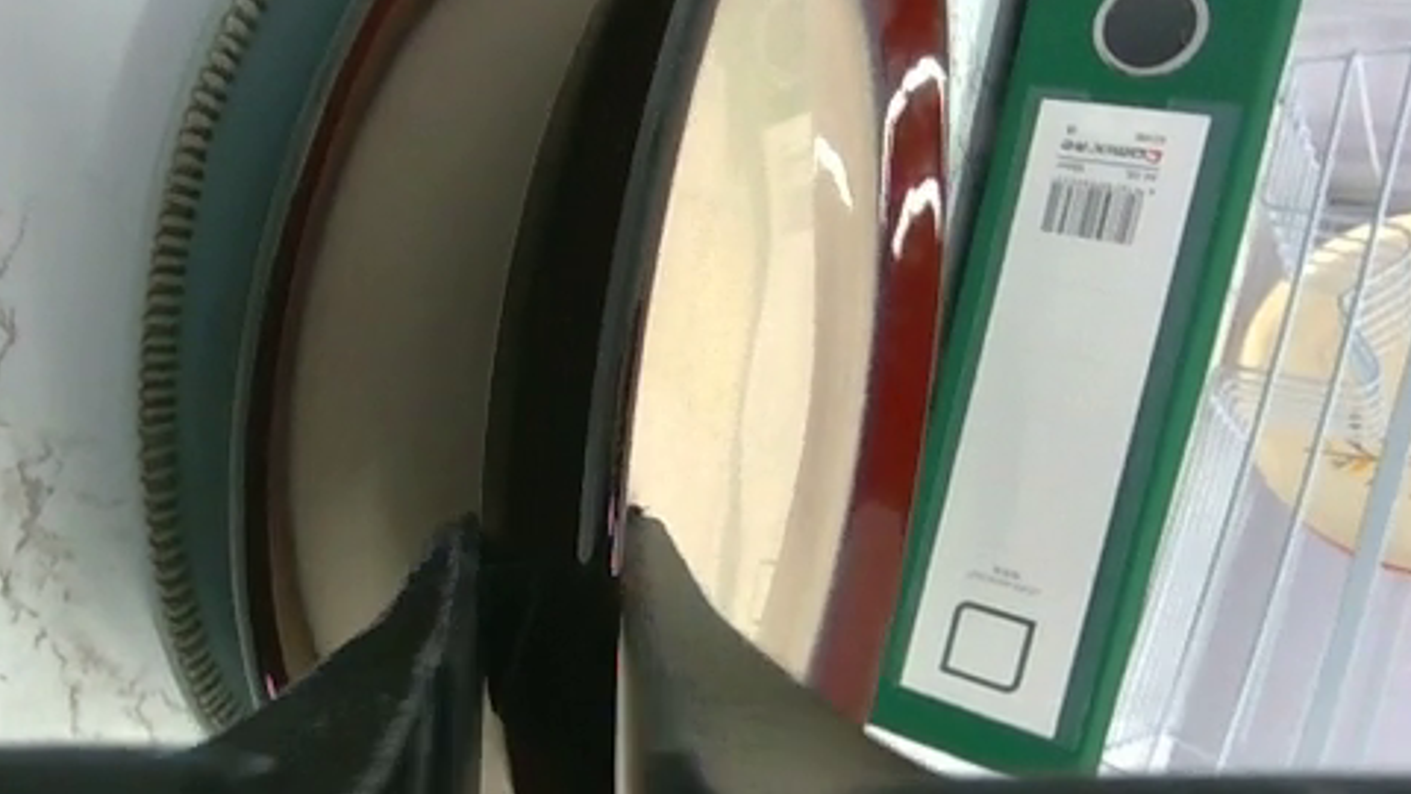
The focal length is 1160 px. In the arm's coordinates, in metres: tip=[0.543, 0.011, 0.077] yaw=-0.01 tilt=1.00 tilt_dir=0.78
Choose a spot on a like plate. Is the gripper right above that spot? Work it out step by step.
Like plate: pixel (389, 277)
Spot straight below the gripper: (277, 451)
Error right in the image ≈ -0.009 m (measured parallel to the ground, though from here the point appears right of the landing spot)
Error up in the image ≈ 0.033 m
Image right, in the arm's axes = (cos(yaw), sin(yaw)) = (cos(-0.01), sin(-0.01)) = (1.000, -0.010)
Image up, in the arm's axes = (-sin(yaw), cos(yaw)) = (0.010, 1.000)
Move = error right × image right + error up × image up = -0.009 × (1.000, -0.010) + 0.033 × (0.010, 1.000) = (-0.009, 0.033) m
Goal = tip + move = (0.543, 0.011) + (-0.009, 0.033) = (0.534, 0.044) m
Length of the move = √((-0.009)² + 0.033²) = 0.034 m
Lined up (within 0.02 m)? 0.034 ≥ 0.02, so no
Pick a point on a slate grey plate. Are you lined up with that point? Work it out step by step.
Slate grey plate: pixel (198, 307)
Spot straight below the gripper: (277, 451)
Error right in the image ≈ -0.028 m
Error up in the image ≈ 0.030 m
Image right, in the arm's axes = (cos(yaw), sin(yaw)) = (cos(-0.01), sin(-0.01)) = (1.000, -0.010)
Image up, in the arm's axes = (-sin(yaw), cos(yaw)) = (0.010, 1.000)
Move = error right × image right + error up × image up = -0.028 × (1.000, -0.010) + 0.030 × (0.010, 1.000) = (-0.028, 0.030) m
Goal = tip + move = (0.543, 0.011) + (-0.028, 0.030) = (0.515, 0.041) m
Length of the move = √((-0.028)² + 0.030²) = 0.041 m
Lined up (within 0.02 m)? 0.041 ≥ 0.02, so no
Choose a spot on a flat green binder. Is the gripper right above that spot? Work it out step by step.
Flat green binder: pixel (1109, 248)
Spot straight below the gripper: (277, 451)
Error right in the image ≈ 0.258 m
Error up in the image ≈ 0.015 m
Image right, in the arm's axes = (cos(yaw), sin(yaw)) = (cos(-0.01), sin(-0.01)) = (1.000, -0.010)
Image up, in the arm's axes = (-sin(yaw), cos(yaw)) = (0.010, 1.000)
Move = error right × image right + error up × image up = 0.258 × (1.000, -0.010) + 0.015 × (0.010, 1.000) = (0.258, 0.012) m
Goal = tip + move = (0.543, 0.011) + (0.258, 0.012) = (0.801, 0.023) m
Length of the move = √(0.258² + 0.012²) = 0.258 m
Lined up (within 0.02 m)? 0.258 ≥ 0.02, so no
